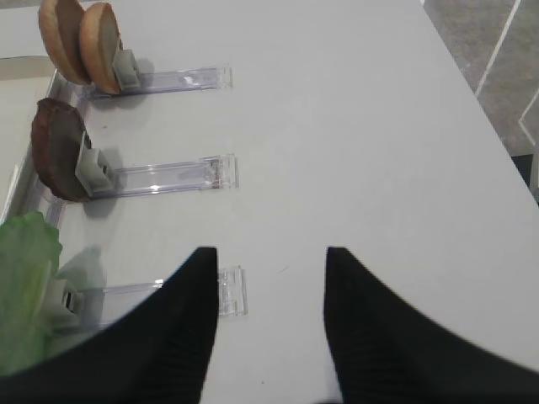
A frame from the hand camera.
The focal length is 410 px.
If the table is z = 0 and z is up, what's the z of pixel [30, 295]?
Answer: roughly 2.2 inches
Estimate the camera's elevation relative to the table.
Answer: roughly 12.5 inches
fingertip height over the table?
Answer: roughly 8.1 inches
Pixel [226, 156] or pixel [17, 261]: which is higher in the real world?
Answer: pixel [17, 261]
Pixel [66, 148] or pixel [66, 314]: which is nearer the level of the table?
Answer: pixel [66, 314]
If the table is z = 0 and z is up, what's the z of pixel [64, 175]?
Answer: roughly 2.2 inches
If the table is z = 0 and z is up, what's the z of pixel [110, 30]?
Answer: roughly 2.8 inches
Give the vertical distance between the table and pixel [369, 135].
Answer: roughly 0.0 inches
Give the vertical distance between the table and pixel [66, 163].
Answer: roughly 2.3 inches
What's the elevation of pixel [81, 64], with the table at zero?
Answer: roughly 2.2 inches
